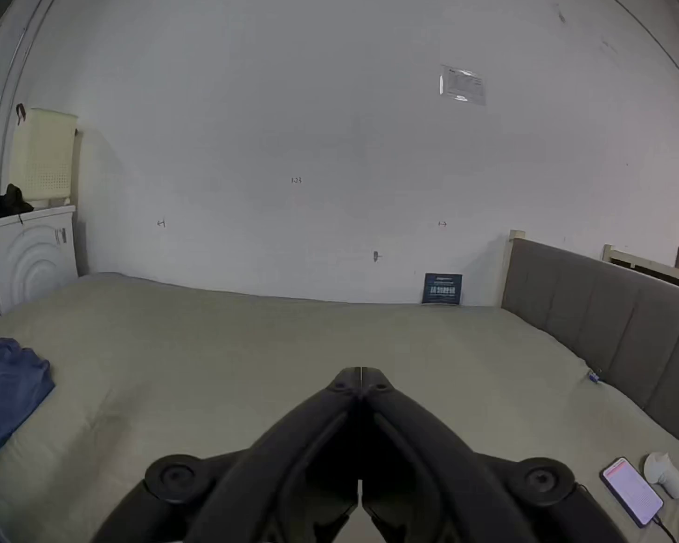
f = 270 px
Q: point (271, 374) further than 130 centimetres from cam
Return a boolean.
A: False
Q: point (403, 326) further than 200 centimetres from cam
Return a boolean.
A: False
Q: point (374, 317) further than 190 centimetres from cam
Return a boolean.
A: False
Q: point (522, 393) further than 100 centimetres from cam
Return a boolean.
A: False
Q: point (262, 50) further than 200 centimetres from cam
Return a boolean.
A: False
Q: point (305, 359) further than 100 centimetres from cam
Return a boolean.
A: False
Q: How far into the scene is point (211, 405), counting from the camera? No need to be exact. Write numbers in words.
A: Forty-four centimetres
